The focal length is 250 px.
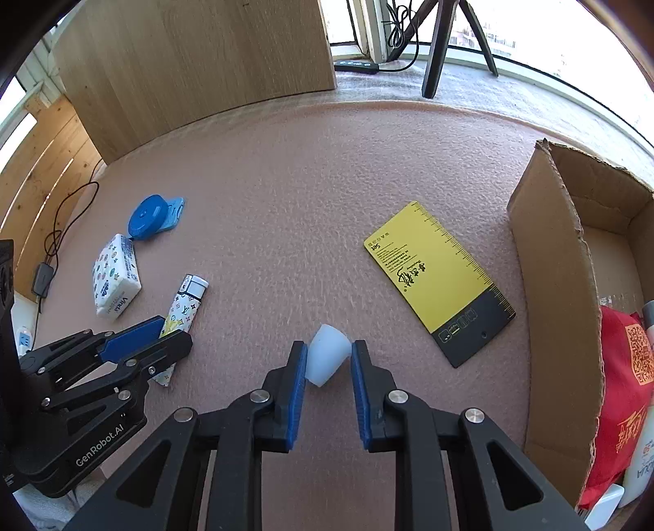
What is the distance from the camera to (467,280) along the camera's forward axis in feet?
0.423

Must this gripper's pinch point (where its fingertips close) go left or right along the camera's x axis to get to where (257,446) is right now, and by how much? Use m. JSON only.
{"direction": "left", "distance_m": 0.023}

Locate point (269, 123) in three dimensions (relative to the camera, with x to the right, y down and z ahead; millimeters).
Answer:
(-65, -178, 232)

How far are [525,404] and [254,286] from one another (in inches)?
7.12

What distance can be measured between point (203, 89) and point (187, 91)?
3.1 cm

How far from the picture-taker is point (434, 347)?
0.122 meters

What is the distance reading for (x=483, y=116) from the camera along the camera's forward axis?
181mm

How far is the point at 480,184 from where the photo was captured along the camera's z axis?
0.153 metres

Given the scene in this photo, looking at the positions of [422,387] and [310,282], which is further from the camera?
[310,282]

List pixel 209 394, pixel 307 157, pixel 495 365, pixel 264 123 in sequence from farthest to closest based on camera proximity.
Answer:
pixel 264 123, pixel 307 157, pixel 209 394, pixel 495 365

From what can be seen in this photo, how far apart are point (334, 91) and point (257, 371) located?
30.8cm

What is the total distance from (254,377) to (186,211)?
168 mm

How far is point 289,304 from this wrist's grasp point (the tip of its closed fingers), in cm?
3.9

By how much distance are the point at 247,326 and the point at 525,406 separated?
0.565 ft

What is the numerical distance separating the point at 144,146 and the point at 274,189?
374 millimetres

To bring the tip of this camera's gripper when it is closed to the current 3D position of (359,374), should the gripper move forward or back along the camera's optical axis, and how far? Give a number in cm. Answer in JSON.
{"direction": "back", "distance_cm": 3.6}

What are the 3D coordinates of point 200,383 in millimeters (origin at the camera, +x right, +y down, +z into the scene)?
(-82, 64, 139)

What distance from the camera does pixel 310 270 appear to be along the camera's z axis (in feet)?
0.502

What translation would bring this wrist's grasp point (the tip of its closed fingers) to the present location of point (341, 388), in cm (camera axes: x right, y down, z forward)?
(0.6, 1.8, -0.5)

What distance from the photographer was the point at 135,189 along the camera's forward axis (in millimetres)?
261

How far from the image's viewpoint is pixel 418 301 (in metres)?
0.132

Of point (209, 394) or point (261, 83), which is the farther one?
point (261, 83)

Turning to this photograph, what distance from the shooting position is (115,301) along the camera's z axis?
16.2 centimetres

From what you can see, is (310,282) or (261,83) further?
(261,83)

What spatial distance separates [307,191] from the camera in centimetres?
17.8

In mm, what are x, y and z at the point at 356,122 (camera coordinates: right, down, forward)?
(27, -154, 203)

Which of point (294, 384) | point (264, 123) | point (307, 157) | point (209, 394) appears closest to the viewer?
point (294, 384)
